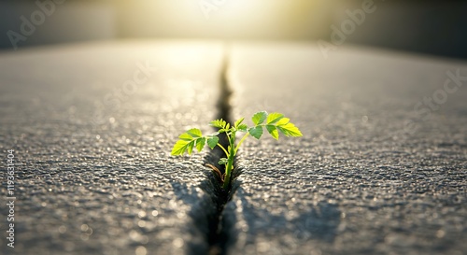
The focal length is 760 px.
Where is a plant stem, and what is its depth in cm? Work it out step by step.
Location: (230, 162)
Edge pixels: (225, 190), (233, 132)
Apparent span = sqrt((233 - 225)^2 + (190 - 132)^2) = 59 px
Physical span ≈ 3.9 cm
Distance = focal length * physical span / apparent span = 760 * 3.9 / 59 = 50.2 cm
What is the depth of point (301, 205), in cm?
44.3
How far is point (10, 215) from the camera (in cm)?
43.0
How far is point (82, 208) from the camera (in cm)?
43.8
